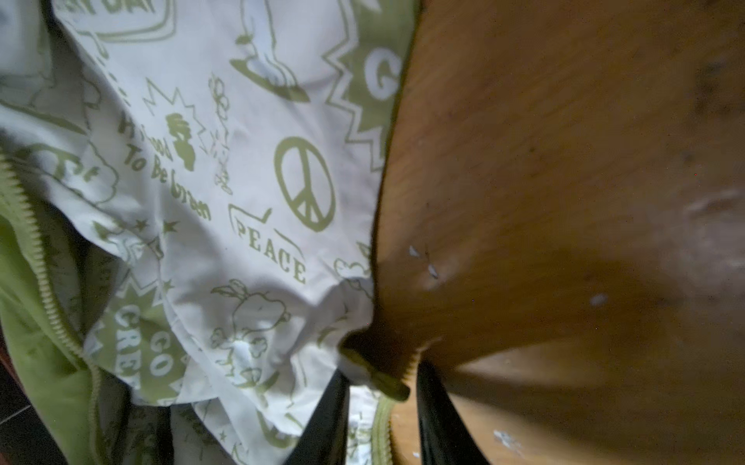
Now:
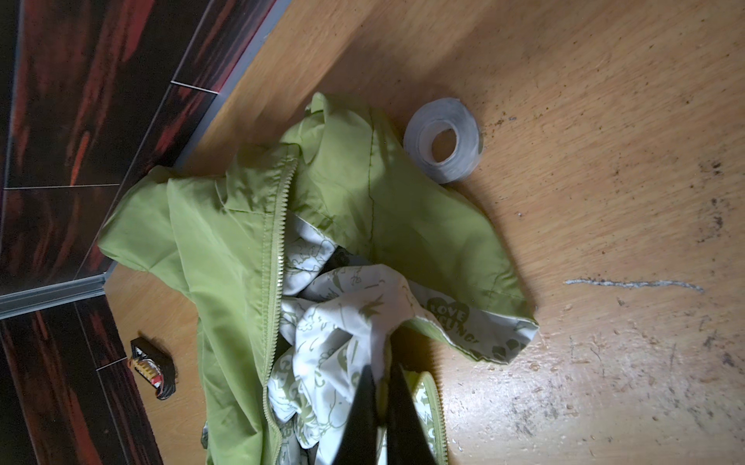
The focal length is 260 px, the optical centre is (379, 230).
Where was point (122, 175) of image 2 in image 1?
out of view
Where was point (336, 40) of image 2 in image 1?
out of view
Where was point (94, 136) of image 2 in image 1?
out of view
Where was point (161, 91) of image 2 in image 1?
out of view
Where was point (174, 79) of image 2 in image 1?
out of view
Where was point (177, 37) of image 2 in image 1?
out of view
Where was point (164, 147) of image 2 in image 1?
out of view
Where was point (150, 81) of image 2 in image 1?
out of view
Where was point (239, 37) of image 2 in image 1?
out of view
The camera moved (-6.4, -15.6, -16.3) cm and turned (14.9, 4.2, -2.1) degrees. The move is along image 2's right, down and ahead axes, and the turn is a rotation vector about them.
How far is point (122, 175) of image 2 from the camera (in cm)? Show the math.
Same point in image 1: out of view, so can't triangulate
Depth by eye ≈ 40.8 cm
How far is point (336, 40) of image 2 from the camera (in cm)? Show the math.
Same point in image 1: out of view, so can't triangulate
Depth by eye ≈ 24.2 cm
